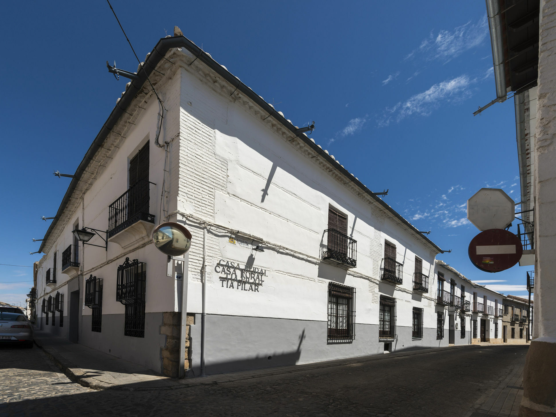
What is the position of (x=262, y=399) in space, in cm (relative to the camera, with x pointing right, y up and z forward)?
(-21, -261, 491)

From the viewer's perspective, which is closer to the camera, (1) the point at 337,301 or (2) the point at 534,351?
(2) the point at 534,351

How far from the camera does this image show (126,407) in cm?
430

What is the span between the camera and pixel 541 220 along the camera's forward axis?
3.51m

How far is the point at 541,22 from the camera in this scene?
3959 mm

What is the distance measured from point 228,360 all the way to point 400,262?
11.0 metres

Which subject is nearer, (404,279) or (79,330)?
(79,330)

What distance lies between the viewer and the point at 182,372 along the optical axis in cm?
590

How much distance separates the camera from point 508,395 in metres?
5.48

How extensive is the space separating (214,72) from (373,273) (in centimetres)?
909

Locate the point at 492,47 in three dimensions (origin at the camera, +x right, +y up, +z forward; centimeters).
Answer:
(345, 260, 576)

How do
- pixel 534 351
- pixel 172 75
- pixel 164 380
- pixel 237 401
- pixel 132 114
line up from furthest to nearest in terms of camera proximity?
1. pixel 132 114
2. pixel 172 75
3. pixel 164 380
4. pixel 237 401
5. pixel 534 351

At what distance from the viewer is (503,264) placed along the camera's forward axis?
3760 millimetres

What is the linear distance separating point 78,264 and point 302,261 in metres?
8.15

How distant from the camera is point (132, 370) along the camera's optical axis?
6.51 meters

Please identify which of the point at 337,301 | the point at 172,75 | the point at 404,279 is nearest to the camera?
the point at 172,75

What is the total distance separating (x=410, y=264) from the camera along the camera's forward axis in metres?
16.9

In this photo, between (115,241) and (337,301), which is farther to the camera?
(337,301)

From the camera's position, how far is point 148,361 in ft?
22.0

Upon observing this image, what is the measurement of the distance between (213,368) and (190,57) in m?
5.78

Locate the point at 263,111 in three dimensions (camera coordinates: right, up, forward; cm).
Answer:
(-34, 232, 857)

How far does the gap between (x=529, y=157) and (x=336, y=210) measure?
519 cm

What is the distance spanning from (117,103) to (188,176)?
3.03 m
